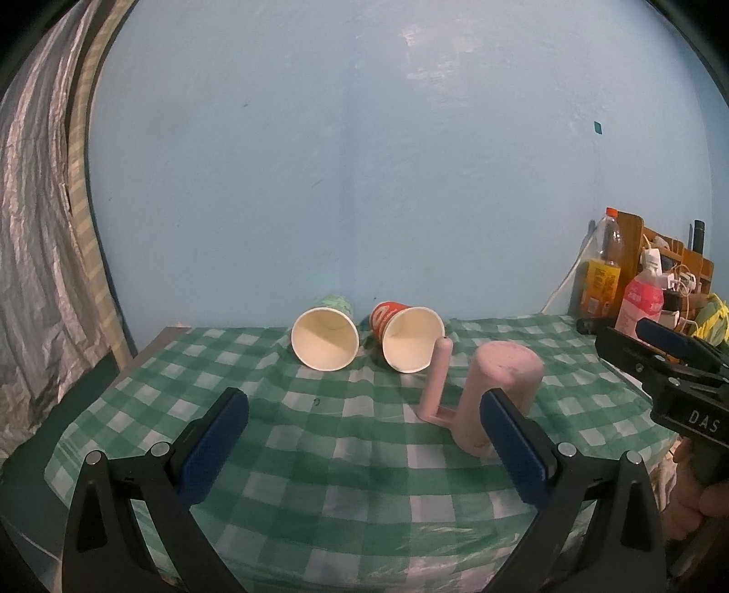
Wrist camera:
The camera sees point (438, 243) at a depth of 46 cm.
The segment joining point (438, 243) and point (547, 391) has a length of 30 cm.
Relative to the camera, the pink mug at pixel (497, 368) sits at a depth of 20 cm.
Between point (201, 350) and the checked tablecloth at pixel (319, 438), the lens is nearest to the checked tablecloth at pixel (319, 438).
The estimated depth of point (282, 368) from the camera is 36 cm.
